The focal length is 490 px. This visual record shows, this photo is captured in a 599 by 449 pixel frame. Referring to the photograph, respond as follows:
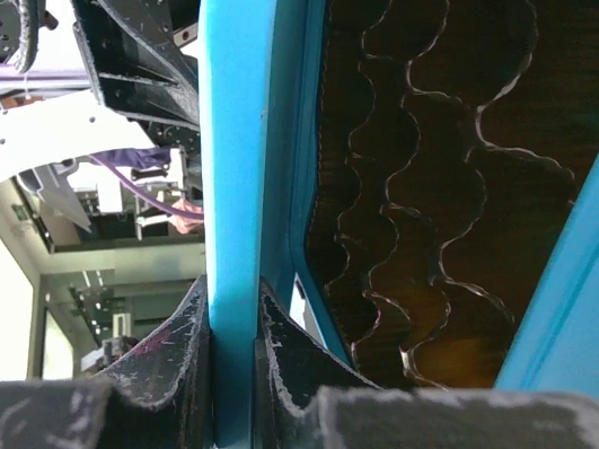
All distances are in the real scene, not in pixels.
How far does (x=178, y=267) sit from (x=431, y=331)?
16.909 feet

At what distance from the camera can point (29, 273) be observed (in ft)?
15.29

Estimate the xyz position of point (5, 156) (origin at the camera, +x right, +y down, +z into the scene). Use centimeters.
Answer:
(-30.5, -7.1, 47.3)

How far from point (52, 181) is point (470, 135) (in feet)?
2.46

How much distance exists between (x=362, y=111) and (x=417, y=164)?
0.220 ft

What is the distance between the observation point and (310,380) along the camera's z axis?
76 mm

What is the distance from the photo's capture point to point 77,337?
16.185ft

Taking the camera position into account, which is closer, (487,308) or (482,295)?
(482,295)

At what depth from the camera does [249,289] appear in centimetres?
10.1

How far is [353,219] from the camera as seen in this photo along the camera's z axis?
24.6cm

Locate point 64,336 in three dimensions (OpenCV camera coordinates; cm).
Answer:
(-245.5, 117.5, 487.5)

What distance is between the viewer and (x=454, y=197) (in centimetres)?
18.5

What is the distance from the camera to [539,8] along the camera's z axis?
13.0cm

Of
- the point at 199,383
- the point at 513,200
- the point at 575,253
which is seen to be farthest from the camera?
the point at 513,200

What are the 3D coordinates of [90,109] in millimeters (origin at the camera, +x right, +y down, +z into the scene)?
(-208, -114, 465)

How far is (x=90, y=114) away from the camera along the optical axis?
0.46 m

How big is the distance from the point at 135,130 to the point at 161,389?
44.6cm

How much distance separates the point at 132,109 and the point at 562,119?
0.21 m

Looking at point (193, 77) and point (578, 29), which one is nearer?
point (578, 29)

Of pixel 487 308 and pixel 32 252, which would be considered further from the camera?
pixel 32 252

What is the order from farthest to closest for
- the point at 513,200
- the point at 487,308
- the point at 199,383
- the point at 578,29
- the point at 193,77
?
the point at 193,77, the point at 487,308, the point at 513,200, the point at 578,29, the point at 199,383

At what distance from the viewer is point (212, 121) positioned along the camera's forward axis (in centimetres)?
8.7
